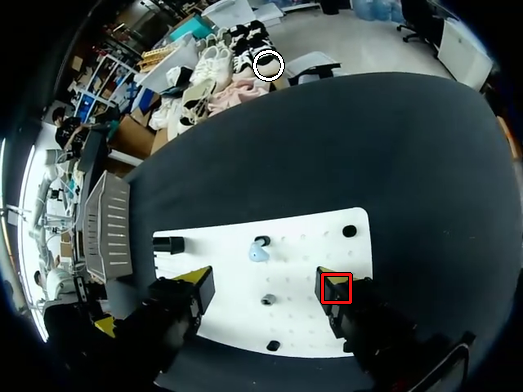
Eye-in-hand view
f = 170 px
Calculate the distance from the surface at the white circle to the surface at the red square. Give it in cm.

Approximately 66.6 cm.

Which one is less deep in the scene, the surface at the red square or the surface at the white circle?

The surface at the red square.

